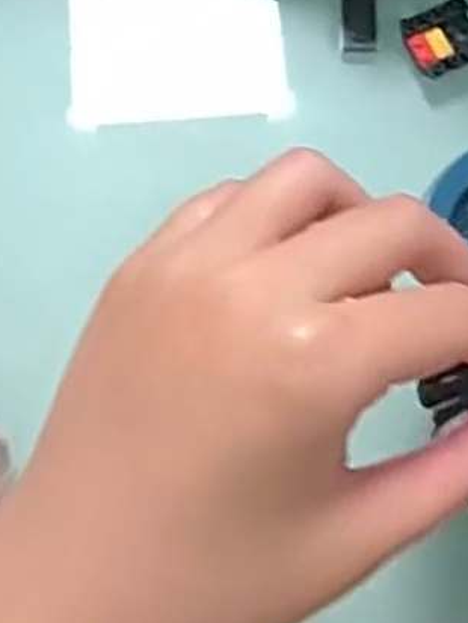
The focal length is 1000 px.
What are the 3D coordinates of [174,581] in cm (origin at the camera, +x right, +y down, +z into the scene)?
(-1.1, 4.9, 19.9)

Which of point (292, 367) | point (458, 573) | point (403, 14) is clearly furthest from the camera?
point (403, 14)

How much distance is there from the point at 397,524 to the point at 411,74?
266mm

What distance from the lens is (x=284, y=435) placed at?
19.1 cm

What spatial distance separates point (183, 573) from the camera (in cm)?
19.9

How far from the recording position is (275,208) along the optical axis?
22.0cm

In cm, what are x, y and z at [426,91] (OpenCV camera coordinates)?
(8.5, -9.7, 43.2)

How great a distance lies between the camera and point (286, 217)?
220 millimetres

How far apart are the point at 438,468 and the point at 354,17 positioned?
266 mm

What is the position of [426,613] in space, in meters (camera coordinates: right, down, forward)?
(0.069, 0.106, 0.388)

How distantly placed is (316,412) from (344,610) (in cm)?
21.7

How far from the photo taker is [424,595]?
0.39 metres

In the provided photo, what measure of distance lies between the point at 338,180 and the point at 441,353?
47mm

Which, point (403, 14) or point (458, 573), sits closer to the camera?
point (458, 573)

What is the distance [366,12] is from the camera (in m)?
0.43

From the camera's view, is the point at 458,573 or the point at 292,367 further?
the point at 458,573

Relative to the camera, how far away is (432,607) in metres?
0.39

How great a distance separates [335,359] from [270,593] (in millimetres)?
49

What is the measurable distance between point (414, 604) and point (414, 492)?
0.600ft

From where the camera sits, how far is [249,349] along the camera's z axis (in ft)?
0.64

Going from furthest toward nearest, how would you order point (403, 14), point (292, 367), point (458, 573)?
1. point (403, 14)
2. point (458, 573)
3. point (292, 367)

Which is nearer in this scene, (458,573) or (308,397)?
(308,397)

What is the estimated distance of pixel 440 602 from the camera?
1.274 feet
